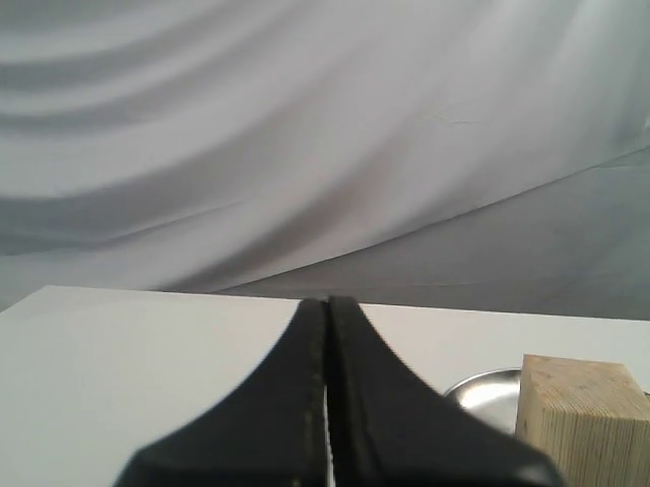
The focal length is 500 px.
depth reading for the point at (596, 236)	1075 mm
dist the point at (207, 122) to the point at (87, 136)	266 mm
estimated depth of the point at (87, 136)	1084 mm
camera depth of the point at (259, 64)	1008 mm
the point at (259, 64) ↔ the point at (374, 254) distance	472 mm
